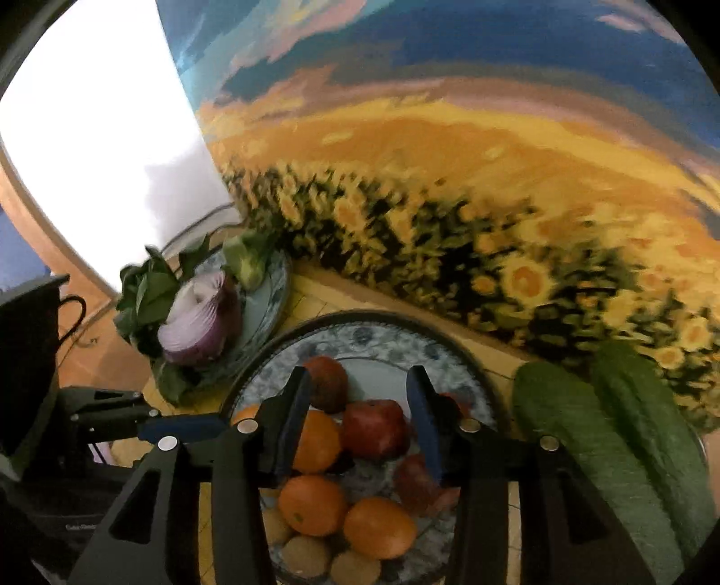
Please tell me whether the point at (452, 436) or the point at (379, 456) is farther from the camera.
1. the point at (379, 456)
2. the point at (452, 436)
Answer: 1.
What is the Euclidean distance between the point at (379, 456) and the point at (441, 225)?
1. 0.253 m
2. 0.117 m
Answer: 2.
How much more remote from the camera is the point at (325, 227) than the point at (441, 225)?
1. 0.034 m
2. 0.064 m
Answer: 2.
